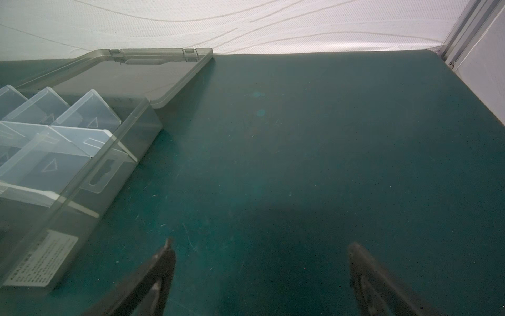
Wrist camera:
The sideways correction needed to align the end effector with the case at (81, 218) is 16.2 centimeters left.
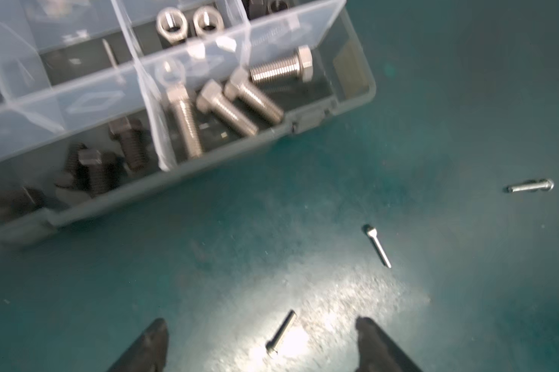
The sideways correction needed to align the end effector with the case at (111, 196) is 8.9 centimeters left.
